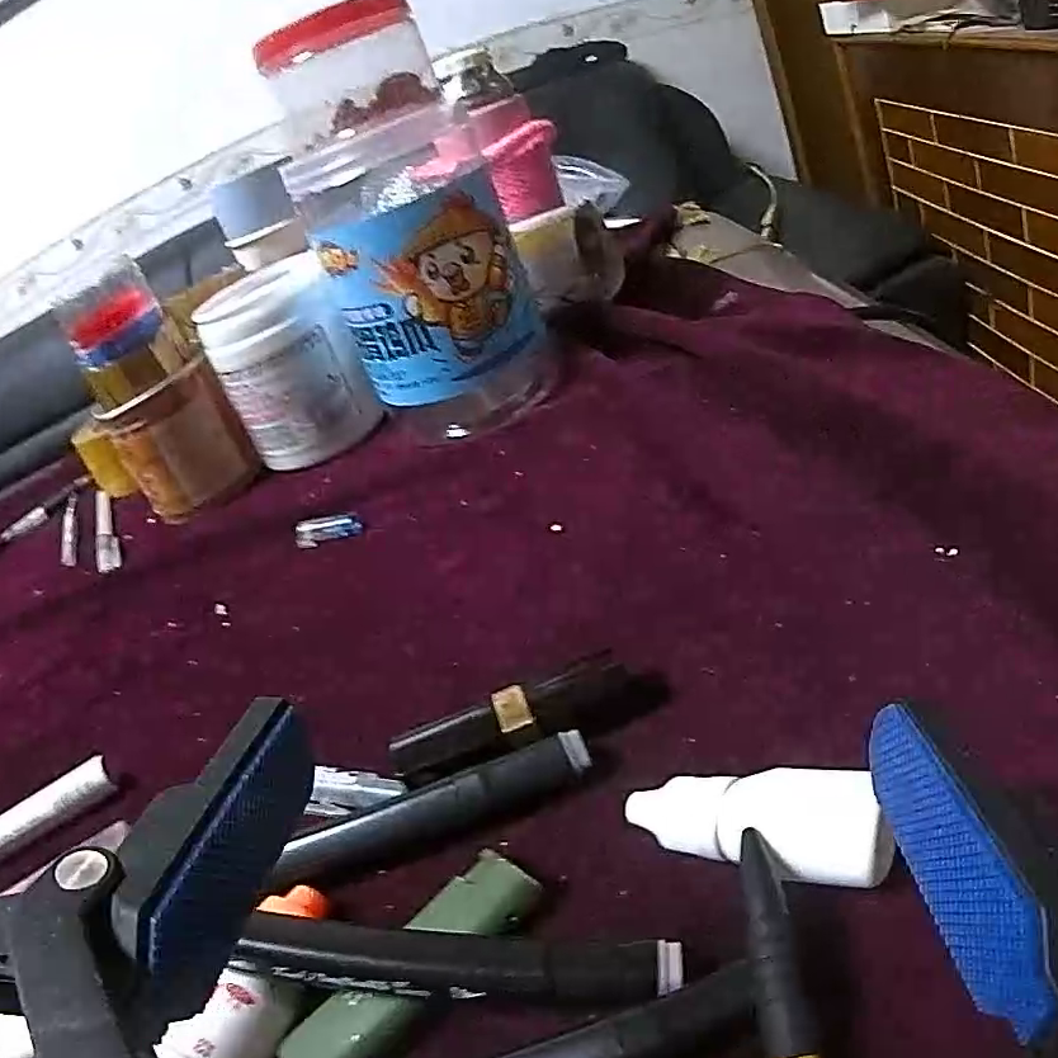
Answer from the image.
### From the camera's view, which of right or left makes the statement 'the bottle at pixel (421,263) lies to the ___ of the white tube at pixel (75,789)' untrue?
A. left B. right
A

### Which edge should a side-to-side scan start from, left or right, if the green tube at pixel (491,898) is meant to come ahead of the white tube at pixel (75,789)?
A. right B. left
A

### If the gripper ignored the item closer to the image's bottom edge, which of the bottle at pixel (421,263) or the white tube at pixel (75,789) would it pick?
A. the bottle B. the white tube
A

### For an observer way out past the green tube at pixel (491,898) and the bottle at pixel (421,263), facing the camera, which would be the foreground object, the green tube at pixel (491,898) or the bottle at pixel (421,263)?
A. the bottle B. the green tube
A

